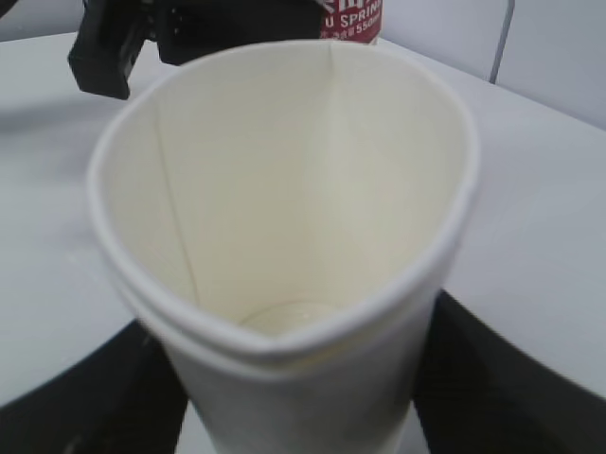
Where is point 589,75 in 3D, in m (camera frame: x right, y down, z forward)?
(0.232, -0.110, 0.382)

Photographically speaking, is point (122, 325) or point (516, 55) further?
point (516, 55)

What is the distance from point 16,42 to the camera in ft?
1.98

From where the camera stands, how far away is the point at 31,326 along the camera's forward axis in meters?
0.22

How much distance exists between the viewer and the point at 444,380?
0.09m

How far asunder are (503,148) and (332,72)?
28.8 cm

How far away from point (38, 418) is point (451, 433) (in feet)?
0.23

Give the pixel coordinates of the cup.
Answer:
(284,189)

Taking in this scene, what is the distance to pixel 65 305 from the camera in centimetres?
23.0

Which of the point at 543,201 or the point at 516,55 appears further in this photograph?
the point at 516,55

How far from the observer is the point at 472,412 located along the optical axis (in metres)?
0.08

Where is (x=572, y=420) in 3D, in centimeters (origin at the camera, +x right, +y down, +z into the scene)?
(3.5, 2.8, 6.2)

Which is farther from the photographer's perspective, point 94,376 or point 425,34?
point 425,34

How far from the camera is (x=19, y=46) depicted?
1.923ft

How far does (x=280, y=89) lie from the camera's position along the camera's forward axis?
10.5cm

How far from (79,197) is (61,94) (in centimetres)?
20.0

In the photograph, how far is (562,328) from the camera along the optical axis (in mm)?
210

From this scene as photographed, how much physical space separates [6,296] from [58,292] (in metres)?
0.03
